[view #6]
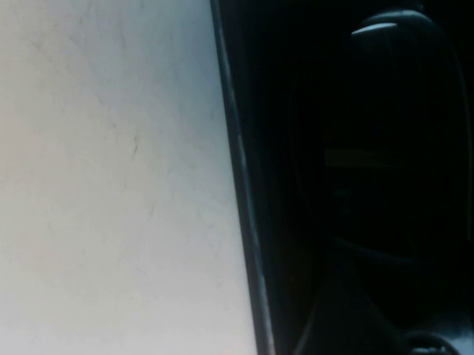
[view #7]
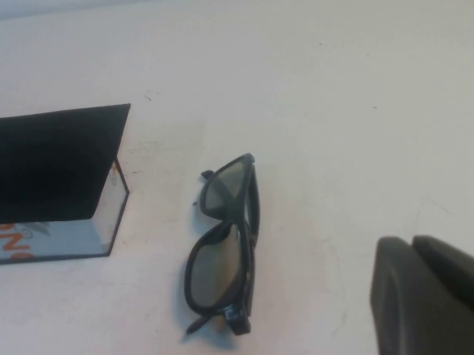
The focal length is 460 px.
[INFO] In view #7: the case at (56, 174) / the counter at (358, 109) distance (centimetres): 24.9
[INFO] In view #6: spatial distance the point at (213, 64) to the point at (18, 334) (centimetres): 9.5
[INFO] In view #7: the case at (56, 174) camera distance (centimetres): 31.8
